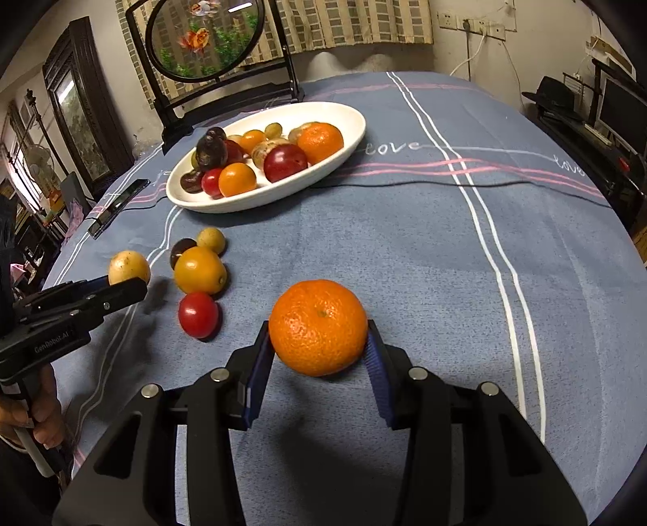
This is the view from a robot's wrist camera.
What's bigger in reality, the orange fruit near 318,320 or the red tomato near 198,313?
the orange fruit
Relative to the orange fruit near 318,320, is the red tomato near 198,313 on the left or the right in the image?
left
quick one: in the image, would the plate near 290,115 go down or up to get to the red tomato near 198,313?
down
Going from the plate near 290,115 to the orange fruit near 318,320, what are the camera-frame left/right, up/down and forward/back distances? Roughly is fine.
44 mm right / 251 mm down / 236 mm back
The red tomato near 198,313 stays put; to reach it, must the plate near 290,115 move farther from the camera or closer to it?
closer
